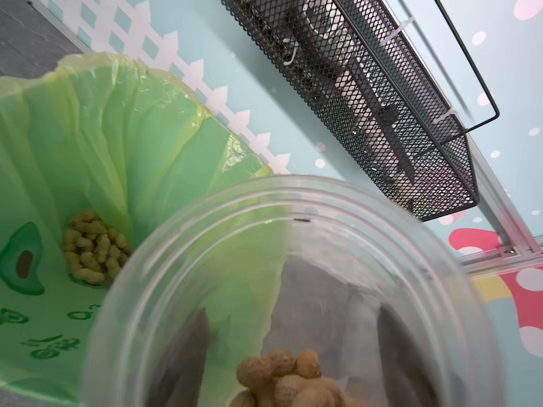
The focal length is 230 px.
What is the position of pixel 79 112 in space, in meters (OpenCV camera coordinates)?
(-0.146, -0.066, 0.183)

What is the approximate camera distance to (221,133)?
0.248 m

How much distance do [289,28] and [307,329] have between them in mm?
246

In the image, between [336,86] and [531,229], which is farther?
[531,229]

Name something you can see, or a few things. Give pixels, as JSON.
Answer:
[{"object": "clear jar", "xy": [283, 282]}]

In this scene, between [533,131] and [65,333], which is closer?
[65,333]

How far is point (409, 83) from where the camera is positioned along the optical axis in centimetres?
32.7

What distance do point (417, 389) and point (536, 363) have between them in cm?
53.6

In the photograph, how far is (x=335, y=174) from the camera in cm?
51.3

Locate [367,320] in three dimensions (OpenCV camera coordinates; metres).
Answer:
(0.036, 0.040, 0.083)

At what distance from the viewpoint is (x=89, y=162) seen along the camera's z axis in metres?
0.225

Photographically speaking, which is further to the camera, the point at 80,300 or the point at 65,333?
the point at 80,300

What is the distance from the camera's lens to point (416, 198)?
0.303 metres

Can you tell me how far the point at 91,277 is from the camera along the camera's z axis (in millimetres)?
267

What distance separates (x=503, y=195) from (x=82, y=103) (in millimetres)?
631

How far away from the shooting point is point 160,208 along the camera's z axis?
0.291 metres

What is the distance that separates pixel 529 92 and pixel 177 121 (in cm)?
50.6

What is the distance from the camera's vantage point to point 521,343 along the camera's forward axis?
0.384 meters
